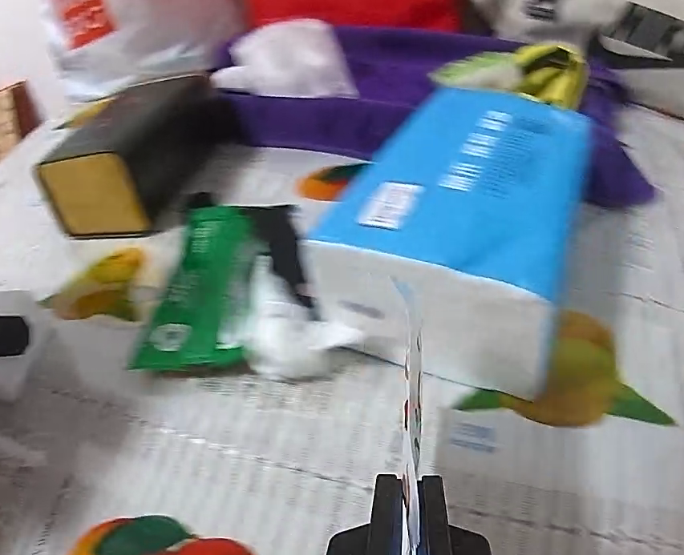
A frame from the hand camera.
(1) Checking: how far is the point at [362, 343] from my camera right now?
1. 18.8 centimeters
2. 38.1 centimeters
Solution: 1.
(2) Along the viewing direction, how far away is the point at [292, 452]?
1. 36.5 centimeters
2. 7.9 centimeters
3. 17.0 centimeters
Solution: 3.
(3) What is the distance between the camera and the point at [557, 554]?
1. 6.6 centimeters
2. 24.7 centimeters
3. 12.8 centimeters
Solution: 3.
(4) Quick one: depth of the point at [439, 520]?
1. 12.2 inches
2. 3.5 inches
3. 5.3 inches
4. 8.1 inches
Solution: 2.
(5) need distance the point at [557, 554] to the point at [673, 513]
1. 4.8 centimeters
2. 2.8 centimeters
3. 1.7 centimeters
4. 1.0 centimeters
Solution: 1.
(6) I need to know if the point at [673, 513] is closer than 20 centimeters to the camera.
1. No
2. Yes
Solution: 2.
